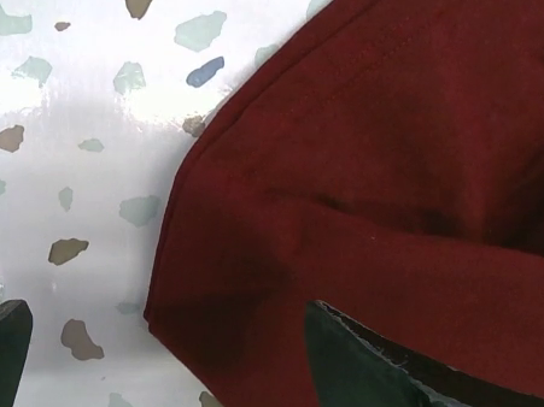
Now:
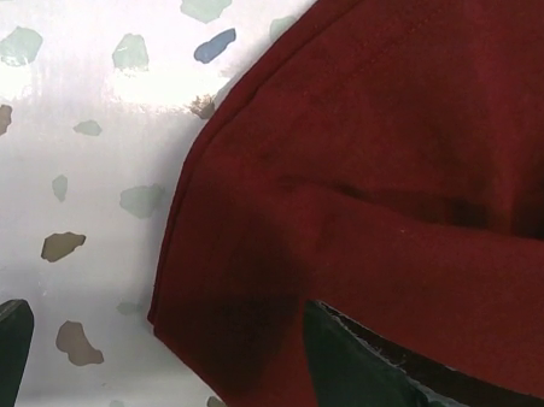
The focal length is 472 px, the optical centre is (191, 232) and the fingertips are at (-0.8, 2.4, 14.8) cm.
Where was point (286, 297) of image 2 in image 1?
[269, 298]
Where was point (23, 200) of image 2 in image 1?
[33, 209]
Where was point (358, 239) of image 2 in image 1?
[337, 246]
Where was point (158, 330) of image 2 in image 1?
[153, 328]
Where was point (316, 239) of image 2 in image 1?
[296, 246]
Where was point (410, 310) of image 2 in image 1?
[387, 312]
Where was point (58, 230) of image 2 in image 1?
[64, 236]
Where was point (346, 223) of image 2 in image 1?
[326, 232]
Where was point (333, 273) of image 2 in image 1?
[311, 276]
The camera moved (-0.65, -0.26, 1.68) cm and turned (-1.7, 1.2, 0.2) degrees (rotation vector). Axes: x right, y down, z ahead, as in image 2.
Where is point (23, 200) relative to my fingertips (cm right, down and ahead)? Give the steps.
Match in image 1: (33, 209)
Lens distortion: small
Corrected for the turn = (33, 209) rotated by (1.7, -1.2, -0.2) degrees = (22, 195)
Parallax in y = 195 - 200 = -5 px, too small to triangulate
Estimated depth ≈ 15.2 cm
Right of the camera = (x - centre x) * depth / focal length = (23 - 191) * 15.2 / 472 = -5.4 cm
Down from the camera = (y - centre y) * depth / focal length = (200 - 232) * 15.2 / 472 = -1.0 cm
From the fingertips = (right, down, depth) - fingertips = (-5.4, -1.0, 15.2) - (-0.8, 2.4, 14.8) = (-4.6, -3.4, 0.4) cm
Between the fingers? no
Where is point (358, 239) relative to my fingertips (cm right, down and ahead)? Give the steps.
Match in image 1: (337, 246)
Lens distortion: small
Corrected for the turn = (337, 246) rotated by (1.7, -1.2, -0.2) degrees = (326, 231)
Parallax in x = 326 - 358 = -32 px
Pixels from centre = 326 - 191 = 135 px
Depth = (focal length * move right - pixels from centre * move ahead) / parallax = (472 * (-0.65) - 135 * 1.68) / (-32) = (-306.8 - 226.8) / (-32) = -533.6 / (-32) = 16.7 cm
Right of the camera = (x - centre x) * depth / focal length = (358 - 191) * 16.7 / 472 = 5.9 cm
Down from the camera = (y - centre y) * depth / focal length = (239 - 232) * 16.7 / 472 = 0.2 cm
From the fingertips = (right, down, depth) - fingertips = (5.9, 0.2, 16.7) - (-0.8, 2.4, 14.8) = (6.7, -2.2, 1.9) cm
Between the fingers? no
